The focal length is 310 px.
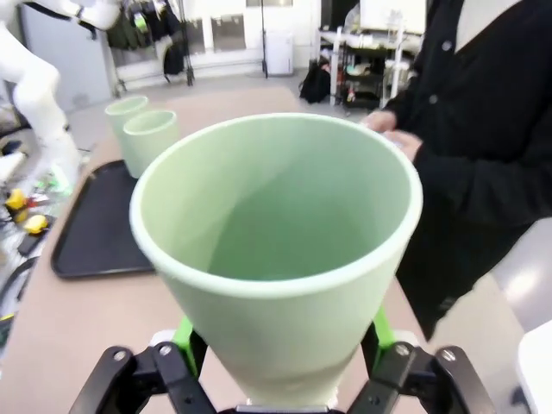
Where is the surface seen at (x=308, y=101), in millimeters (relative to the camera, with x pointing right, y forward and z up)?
(301, 3153, 1207)

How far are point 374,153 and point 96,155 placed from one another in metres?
0.815

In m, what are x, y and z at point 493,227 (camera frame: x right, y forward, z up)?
(0.353, 0.433, -0.019)

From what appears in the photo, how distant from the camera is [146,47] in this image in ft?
11.108

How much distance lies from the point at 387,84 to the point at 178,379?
3227 millimetres

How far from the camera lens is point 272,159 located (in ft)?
0.385

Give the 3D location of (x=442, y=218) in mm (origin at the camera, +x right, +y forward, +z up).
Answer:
(286, 500, -5)

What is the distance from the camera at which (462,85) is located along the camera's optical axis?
16.26 inches

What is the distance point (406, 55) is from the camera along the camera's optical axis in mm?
2804

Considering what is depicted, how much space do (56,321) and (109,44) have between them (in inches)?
161.75

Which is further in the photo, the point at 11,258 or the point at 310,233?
the point at 11,258

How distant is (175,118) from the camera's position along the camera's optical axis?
0.460 m

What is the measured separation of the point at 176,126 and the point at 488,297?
162.9 cm

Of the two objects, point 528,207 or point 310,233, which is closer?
point 310,233

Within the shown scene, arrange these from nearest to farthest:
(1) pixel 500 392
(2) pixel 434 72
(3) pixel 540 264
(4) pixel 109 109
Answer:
(2) pixel 434 72 < (4) pixel 109 109 < (1) pixel 500 392 < (3) pixel 540 264

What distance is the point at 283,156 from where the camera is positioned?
0.117 metres

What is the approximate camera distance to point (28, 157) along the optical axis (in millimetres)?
2633

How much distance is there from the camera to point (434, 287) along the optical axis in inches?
23.87

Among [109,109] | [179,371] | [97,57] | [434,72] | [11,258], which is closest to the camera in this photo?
[179,371]

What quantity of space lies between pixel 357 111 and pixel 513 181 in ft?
9.015

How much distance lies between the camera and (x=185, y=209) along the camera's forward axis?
104 millimetres

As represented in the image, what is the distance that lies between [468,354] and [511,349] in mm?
265

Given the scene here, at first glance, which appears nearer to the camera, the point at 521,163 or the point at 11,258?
the point at 521,163
